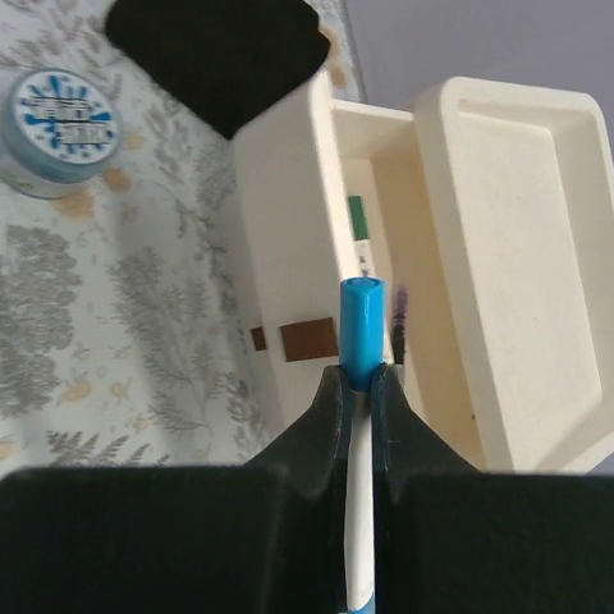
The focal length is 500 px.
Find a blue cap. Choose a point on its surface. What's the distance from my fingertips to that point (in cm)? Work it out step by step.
Where the fingertips would meet: at (364, 377), depth ≈ 14.9 cm
Blue cap: at (361, 294), depth ≈ 13.4 cm
Forward = object depth − fingertip depth = 13.4 − 14.9 = -1.5 cm
Right of the fingertips ≈ -0.1 cm
Down from the fingertips ≈ -2.4 cm
Distance = √(forward² + right² + down²) = √((-1.5)² + (-0.1)² + (-2.4)²) = 2.8 cm
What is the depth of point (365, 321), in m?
0.135
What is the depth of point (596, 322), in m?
0.426
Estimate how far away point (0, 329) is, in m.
0.331
